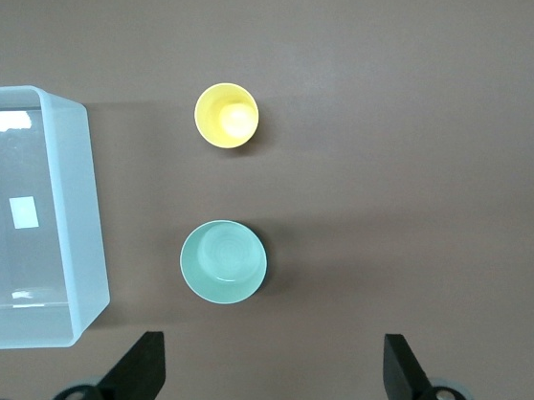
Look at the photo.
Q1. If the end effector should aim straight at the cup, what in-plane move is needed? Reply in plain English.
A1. Adjust 3.7 in left and 5.8 in up.

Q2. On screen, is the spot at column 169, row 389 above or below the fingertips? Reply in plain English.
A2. In the image, the spot at column 169, row 389 is below the fingertips.

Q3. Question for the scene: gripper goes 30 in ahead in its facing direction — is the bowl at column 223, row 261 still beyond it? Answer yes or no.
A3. no

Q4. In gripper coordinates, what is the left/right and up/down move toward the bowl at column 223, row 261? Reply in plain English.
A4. It's 4.2 in left and 2.6 in down in the gripper's frame.

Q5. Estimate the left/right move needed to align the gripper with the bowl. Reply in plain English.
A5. My estimate is 4.2 in left.

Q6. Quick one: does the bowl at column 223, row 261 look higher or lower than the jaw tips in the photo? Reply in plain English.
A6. The bowl at column 223, row 261 is higher in the photo.

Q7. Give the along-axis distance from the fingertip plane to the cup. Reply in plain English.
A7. Looks like 14.8 in.

